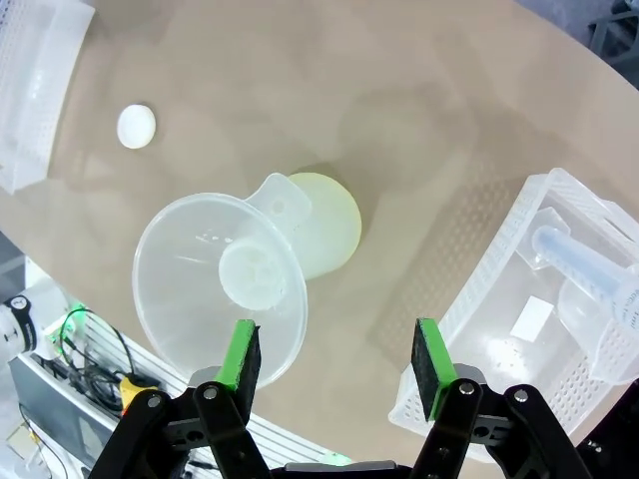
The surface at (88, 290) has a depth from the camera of 47.2 centimeters.
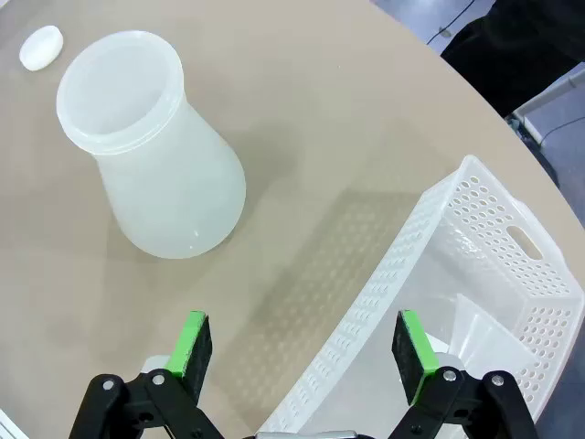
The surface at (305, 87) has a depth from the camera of 28.9 centimeters.
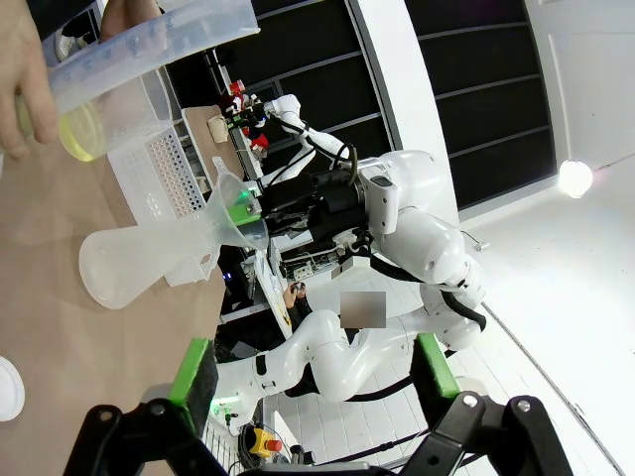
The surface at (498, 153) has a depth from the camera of 478.5 centimeters.
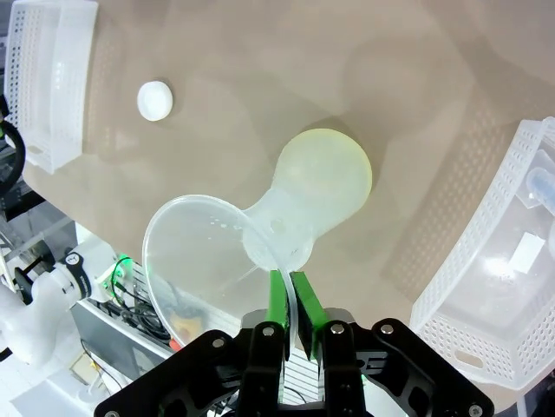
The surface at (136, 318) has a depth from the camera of 84.5 centimeters.
